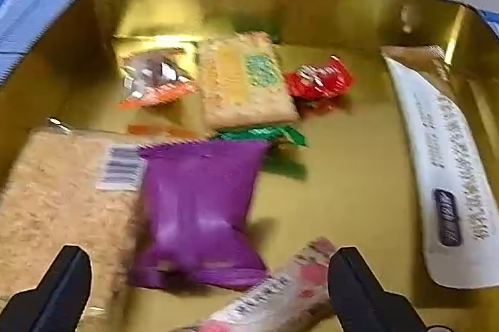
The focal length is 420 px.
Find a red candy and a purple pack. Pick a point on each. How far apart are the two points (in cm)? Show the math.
Red candy: at (314, 81), depth ≈ 23.7 cm
Purple pack: at (198, 185), depth ≈ 16.7 cm
Offset across the image ≈ 8.5 cm
Depth offset = 23.7 − 16.7 = 7.0 cm
Straight-line distance = √(offset across the image² + depth offset²) = √(8.5² + 7.0²) = 11.0 cm
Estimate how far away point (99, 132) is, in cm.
20.2
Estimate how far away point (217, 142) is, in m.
0.179
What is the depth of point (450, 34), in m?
0.249
